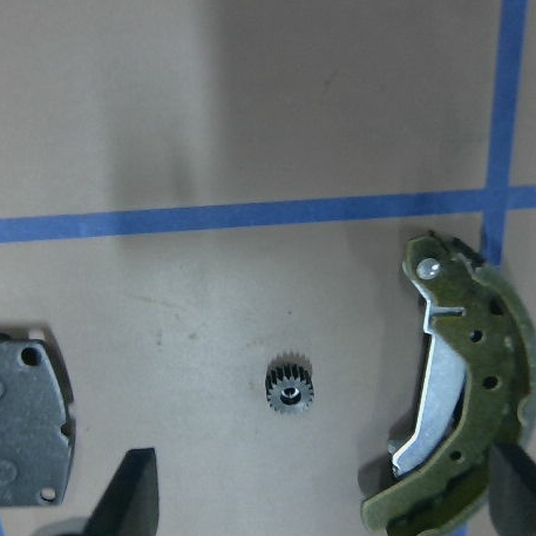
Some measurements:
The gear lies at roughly 24.2 cm from the camera.
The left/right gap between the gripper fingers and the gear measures 0.8 cm to the left.
